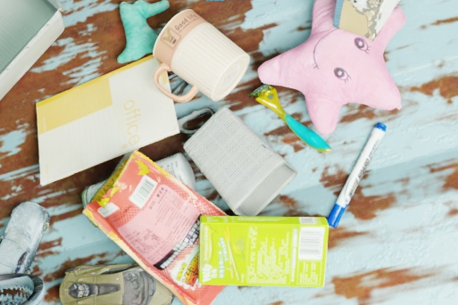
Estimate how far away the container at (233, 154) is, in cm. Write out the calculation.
Endpoints: (201, 126), (272, 200)
True span ≈ 13.2 cm
Span in the image = √((272 - 201)² + (200 - 126)²) = 103 px
Focal length ≈ 820 px
Distance = focal length × true span / span in the image = 820 × 13.2 / 103 = 105.1 cm
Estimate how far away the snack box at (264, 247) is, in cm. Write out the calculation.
Endpoints: (198, 251), (327, 253)
True span ≈ 15.8 cm
Span in the image = √((327 - 198)² + (253 - 251)²) = 129 px
Distance = focal length × true span / span in the image = 820 × 15.8 / 129 = 100.4 cm
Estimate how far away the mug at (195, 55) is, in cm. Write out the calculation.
Endpoints: (158, 34), (232, 91)
True span ≈ 12.5 cm
Span in the image = √((232 - 158)² + (91 - 34)²) = 93 px
Distance = focal length × true span / span in the image = 820 × 12.5 / 93 = 110.2 cm
